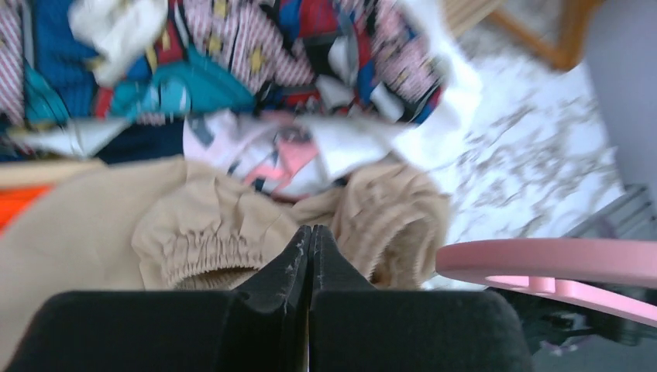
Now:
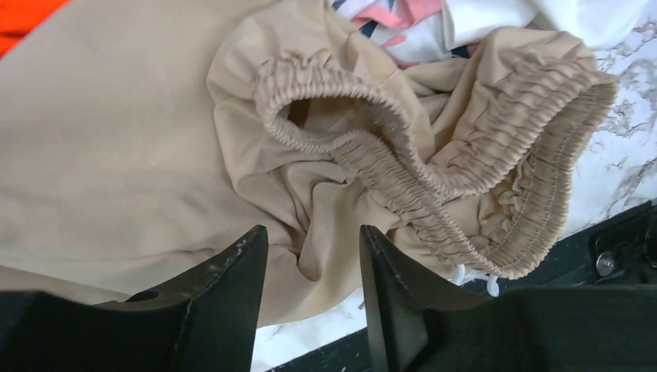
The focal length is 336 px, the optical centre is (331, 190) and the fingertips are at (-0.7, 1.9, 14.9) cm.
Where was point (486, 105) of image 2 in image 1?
[348, 235]
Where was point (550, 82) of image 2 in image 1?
[381, 222]
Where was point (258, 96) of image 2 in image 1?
[162, 272]
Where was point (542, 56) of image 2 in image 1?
[382, 196]
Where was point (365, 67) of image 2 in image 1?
[252, 220]
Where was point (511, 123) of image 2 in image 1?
[359, 255]
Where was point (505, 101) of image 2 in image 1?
[356, 234]
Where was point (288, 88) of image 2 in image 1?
[180, 269]
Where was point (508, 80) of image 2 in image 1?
[358, 218]
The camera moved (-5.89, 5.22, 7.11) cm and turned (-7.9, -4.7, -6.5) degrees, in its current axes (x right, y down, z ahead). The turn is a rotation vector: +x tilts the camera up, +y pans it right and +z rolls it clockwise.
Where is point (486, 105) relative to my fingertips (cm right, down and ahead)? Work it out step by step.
Match in image 1: (348, 235)
Lens distortion: small
With the camera's turn undone = (348, 235) rotated by (7.9, 4.7, 6.5) degrees = (373, 192)
Shift in x = 373 - 486 = -113 px
Pixels from centre = 373 - 331 = 42 px
Depth = (focal length · move right - pixels from centre · move ahead) / shift = (336 · (-5.89) - 42 · 7.11) / (-113) = (-1979.04 - 298.62) / (-113) = -2277.66 / (-113) = 20.2 cm
Right of the camera = (x - centre x) · depth / focal length = (486 - 331) · 20.2 / 336 = 9.3 cm
Down from the camera = (y - centre y) · depth / focal length = (105 - 190) · 20.2 / 336 = -5.1 cm
From the fingertips = (right, down, depth) - fingertips = (9.3, -5.1, 20.2) - (-0.7, 1.9, 14.9) = (10.0, -7.0, 5.3) cm
If I closed now, would that point be between the fingertips? no
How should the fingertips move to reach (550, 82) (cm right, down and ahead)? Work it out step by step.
Match in image 1: (381, 222)
Lens distortion: small
With the camera's turn undone = (381, 222) rotated by (7.9, 4.7, 6.5) degrees = (408, 183)
Shift in x = 408 - 550 = -142 px
Pixels from centre = 408 - 331 = 77 px
Depth = (focal length · move right - pixels from centre · move ahead) / shift = (336 · (-5.89) - 77 · 7.11) / (-142) = (-1979.04 - 547.47) / (-142) = -2526.51 / (-142) = 17.8 cm
Right of the camera = (x - centre x) · depth / focal length = (550 - 331) · 17.8 / 336 = 11.6 cm
Down from the camera = (y - centre y) · depth / focal length = (82 - 190) · 17.8 / 336 = -5.7 cm
From the fingertips = (right, down, depth) - fingertips = (11.6, -5.7, 17.8) - (-0.7, 1.9, 14.9) = (12.3, -7.6, 2.9) cm
If I closed now, would that point be between the fingertips? no
